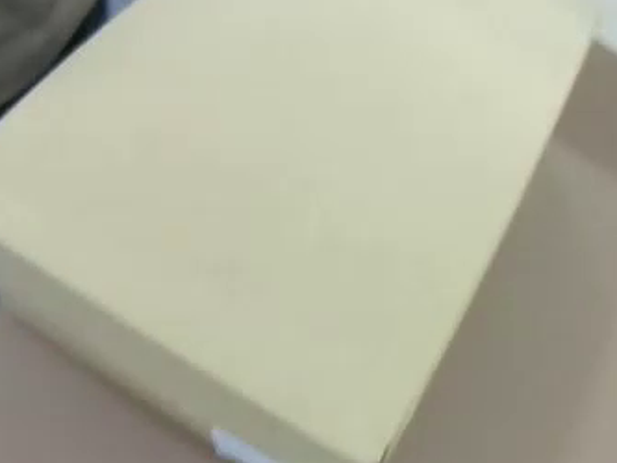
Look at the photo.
Tell me the distance between the spot at pixel (360, 187) and the spot at pixel (395, 165). (Unit: meters) approximately 0.022 metres
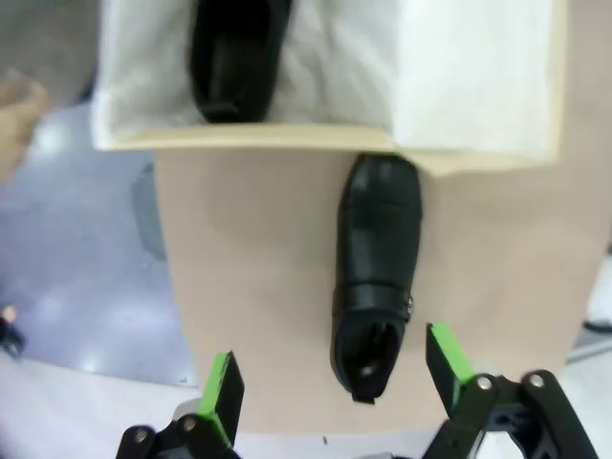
Tell me the distance between the spot at pixel (535, 384) and the spot at pixel (249, 171). (Unit: meters) approximately 0.308 metres
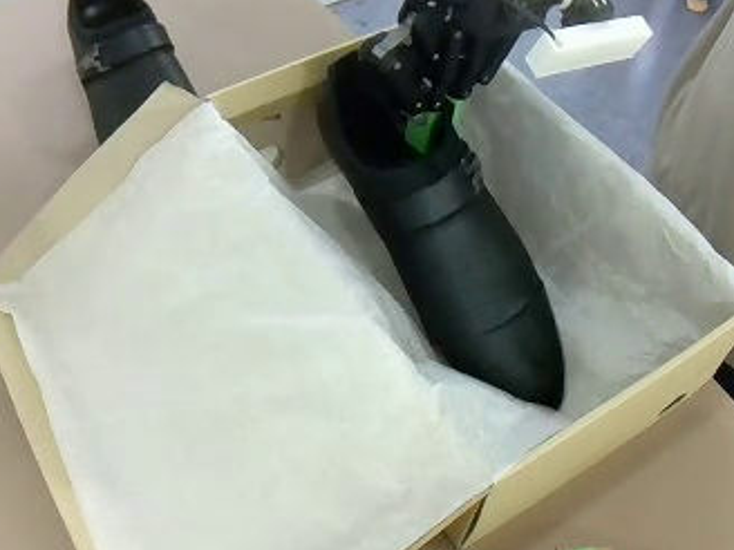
Tell me the distance between the spot at pixel (618, 450) and the spot at pixel (285, 1). (Unit: meters) approximately 0.545 metres
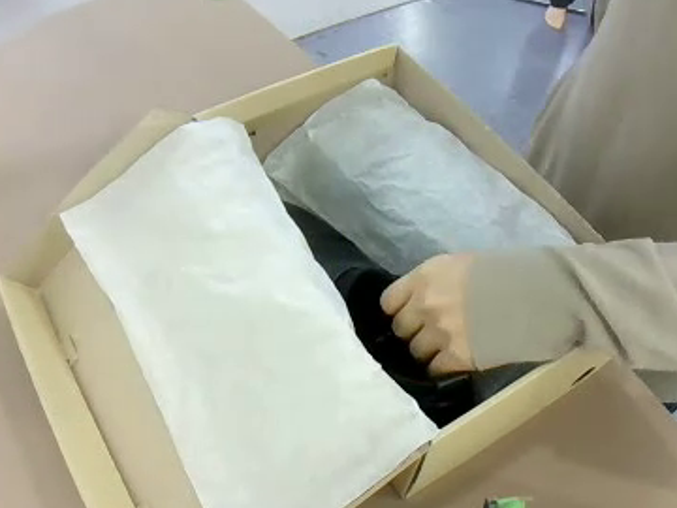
Tell me the distance between the spot at pixel (542, 424) and the spot at pixel (91, 367). (Unit: meters) approximately 0.370 metres
